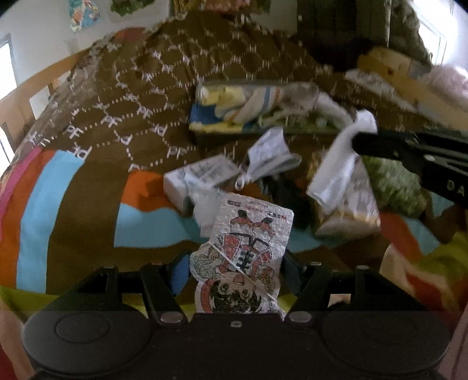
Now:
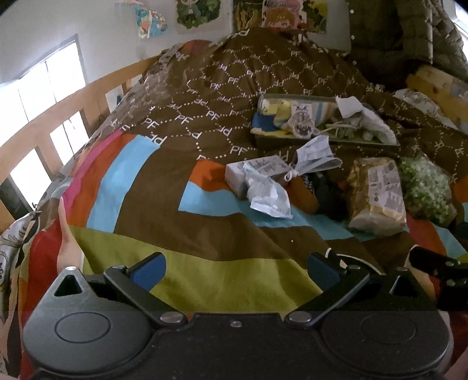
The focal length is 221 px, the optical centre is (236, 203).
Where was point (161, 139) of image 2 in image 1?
[86, 152]
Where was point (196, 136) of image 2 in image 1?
[126, 141]
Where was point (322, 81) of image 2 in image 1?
[267, 63]
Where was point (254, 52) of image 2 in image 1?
[191, 36]
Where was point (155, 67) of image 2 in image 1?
[85, 62]
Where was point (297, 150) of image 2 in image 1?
[249, 151]
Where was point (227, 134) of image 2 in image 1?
[162, 133]
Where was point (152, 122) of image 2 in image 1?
[75, 129]
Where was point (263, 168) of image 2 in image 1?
[209, 174]
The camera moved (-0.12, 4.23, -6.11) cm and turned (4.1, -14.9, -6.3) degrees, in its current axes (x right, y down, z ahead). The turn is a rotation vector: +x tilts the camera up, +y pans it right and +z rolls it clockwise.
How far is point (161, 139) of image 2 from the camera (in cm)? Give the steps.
Match in image 1: (86, 152)
Lens distortion: too large to triangulate
Depth by eye ≈ 38.3 cm
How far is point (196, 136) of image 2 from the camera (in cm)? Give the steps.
Match in image 1: (126, 141)
Lens distortion: too large to triangulate
Depth by eye ≈ 42.9 cm
